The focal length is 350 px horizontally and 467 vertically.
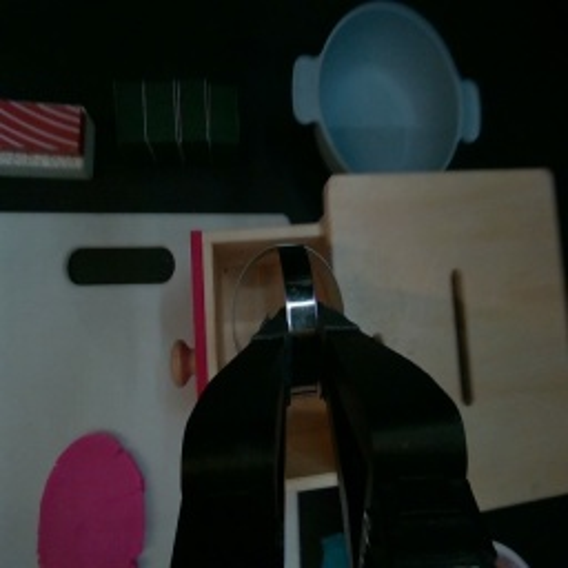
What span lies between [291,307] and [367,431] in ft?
0.171

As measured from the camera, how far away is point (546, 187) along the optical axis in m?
0.220

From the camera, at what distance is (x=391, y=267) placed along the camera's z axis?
19.9 centimetres

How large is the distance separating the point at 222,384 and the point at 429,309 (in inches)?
5.95

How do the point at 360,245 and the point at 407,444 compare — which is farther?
the point at 360,245

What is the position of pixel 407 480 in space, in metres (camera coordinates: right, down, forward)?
(0.026, 0.030, 0.071)

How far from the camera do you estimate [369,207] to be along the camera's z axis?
202 millimetres

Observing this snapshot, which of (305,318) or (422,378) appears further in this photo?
(305,318)

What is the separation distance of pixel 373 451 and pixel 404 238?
5.84 inches

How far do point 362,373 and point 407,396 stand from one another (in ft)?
0.042

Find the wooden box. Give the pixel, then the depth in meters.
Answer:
(444, 262), 0.204 meters

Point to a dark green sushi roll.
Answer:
(158,105)

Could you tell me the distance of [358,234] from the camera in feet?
0.651

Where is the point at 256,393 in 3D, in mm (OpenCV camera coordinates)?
(-6, 19, 83)

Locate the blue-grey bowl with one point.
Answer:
(391, 89)

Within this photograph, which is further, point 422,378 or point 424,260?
point 424,260

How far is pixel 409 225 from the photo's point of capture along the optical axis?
0.204 m

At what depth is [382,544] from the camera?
0.227 ft

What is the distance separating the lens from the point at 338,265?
0.194 m

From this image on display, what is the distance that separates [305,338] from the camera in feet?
0.396

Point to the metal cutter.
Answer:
(298, 276)
